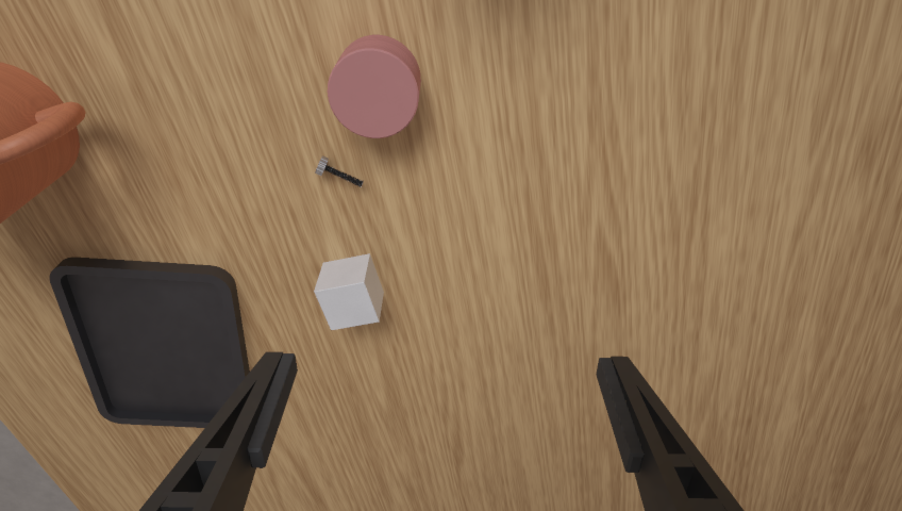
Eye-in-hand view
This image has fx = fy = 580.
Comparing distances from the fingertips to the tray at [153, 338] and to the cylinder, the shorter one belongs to the cylinder.
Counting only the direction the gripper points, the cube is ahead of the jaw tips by 221 mm.
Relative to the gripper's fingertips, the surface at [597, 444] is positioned 129 mm right, 328 mm down and 264 mm forward.
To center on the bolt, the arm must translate left.
